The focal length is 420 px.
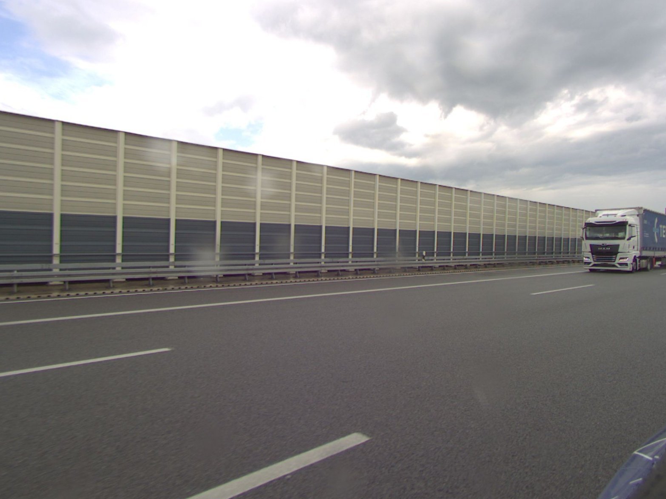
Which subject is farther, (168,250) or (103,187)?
(168,250)

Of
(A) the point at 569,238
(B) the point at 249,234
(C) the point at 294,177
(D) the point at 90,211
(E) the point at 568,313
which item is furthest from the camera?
(A) the point at 569,238

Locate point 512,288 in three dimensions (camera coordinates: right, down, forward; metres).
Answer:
(6.34, 1.34, 15.47)

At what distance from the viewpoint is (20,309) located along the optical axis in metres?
9.52

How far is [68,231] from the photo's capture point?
1404cm

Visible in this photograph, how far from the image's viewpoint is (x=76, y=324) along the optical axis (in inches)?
307

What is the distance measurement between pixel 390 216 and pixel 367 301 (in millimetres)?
14483

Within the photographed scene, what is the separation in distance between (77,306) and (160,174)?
7419mm

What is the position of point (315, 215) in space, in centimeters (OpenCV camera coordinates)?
(-91, -166, 2150)

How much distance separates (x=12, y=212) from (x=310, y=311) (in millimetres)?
10617

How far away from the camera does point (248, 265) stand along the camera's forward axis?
1897 centimetres

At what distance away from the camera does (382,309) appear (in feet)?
33.1

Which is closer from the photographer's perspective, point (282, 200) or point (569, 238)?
point (282, 200)

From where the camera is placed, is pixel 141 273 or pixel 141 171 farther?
pixel 141 171

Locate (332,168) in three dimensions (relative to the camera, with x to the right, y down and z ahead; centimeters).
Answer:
(-5, -412, 2221)

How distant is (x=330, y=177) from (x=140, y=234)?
10.1m

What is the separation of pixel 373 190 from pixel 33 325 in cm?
1906

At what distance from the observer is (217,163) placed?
1766 centimetres

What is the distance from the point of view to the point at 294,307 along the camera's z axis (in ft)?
34.1

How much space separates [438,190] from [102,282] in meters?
21.1

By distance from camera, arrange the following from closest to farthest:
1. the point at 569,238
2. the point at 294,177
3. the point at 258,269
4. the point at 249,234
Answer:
the point at 258,269 < the point at 249,234 < the point at 294,177 < the point at 569,238

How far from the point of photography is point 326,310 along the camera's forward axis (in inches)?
382

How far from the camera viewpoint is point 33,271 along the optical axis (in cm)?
1338
